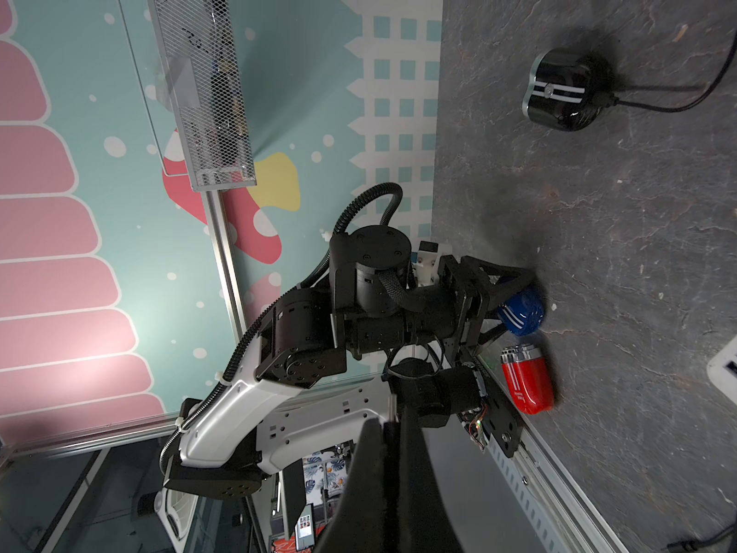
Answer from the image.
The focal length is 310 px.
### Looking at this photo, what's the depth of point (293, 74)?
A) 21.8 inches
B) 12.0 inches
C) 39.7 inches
A) 21.8 inches

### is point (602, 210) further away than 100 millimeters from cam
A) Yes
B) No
A) Yes

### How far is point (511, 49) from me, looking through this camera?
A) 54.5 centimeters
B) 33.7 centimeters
B) 33.7 centimeters

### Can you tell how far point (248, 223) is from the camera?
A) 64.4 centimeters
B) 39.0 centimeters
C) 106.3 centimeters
A) 64.4 centimeters

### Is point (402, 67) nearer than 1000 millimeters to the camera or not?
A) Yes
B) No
A) Yes

